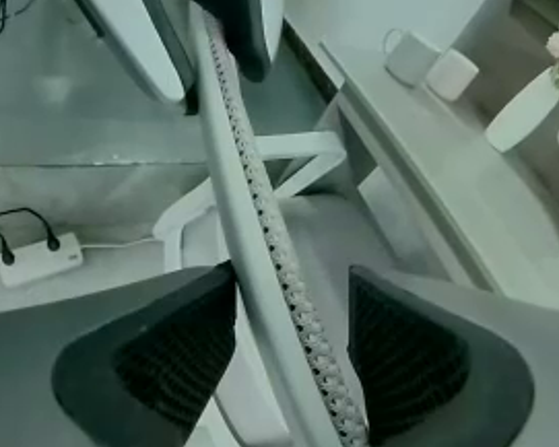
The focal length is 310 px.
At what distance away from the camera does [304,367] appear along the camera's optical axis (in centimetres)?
10.3

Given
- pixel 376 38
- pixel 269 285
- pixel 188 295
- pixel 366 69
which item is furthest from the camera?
pixel 376 38

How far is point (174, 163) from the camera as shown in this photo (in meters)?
0.788

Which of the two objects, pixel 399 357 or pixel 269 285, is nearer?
pixel 399 357

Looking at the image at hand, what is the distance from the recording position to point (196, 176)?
866 millimetres

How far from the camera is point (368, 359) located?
4.44 inches

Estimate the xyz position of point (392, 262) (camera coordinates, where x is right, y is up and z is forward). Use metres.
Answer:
(0.313, -0.119, 0.870)

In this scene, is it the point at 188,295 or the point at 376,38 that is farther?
the point at 376,38

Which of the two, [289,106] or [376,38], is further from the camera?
[289,106]

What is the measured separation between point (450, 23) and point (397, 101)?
0.492 m

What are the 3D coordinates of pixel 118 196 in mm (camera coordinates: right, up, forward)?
(-436, 54, 811)

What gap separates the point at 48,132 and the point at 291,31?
1123 mm

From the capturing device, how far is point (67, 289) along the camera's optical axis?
78.0 cm

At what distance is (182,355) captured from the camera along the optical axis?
0.088m

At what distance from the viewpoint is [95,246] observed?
33.85 inches

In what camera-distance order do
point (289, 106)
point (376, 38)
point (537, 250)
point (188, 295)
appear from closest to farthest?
point (188, 295) < point (537, 250) < point (376, 38) < point (289, 106)

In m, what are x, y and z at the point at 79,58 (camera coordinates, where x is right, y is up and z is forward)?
(-0.638, 0.465, 0.781)

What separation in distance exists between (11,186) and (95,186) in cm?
20.7

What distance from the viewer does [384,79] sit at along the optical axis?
533 mm

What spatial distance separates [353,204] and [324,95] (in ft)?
1.751

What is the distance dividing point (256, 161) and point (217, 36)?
0.233ft

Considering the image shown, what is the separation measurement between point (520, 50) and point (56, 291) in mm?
1328

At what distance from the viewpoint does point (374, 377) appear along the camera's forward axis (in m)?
0.109
